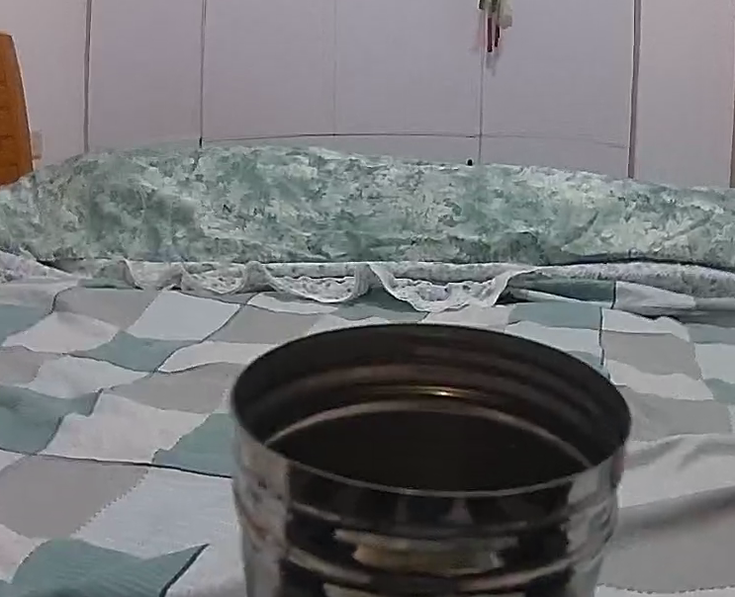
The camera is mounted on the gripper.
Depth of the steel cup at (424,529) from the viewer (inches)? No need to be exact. About 4 in.
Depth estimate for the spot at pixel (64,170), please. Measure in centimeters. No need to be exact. It's about 129 cm away.
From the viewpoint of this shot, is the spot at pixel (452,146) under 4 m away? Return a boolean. true
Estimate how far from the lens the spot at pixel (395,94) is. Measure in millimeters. The spot at pixel (395,94) sits about 2181 mm away.
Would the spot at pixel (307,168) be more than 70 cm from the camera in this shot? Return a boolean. true
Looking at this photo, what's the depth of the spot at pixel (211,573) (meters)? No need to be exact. Roughly 0.28 m.
